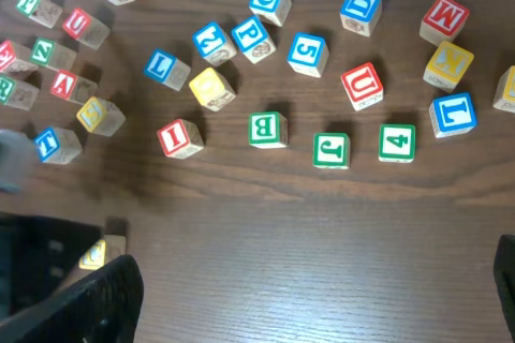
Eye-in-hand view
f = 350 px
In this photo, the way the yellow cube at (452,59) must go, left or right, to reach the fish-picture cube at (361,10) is left.
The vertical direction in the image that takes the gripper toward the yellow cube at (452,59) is up.
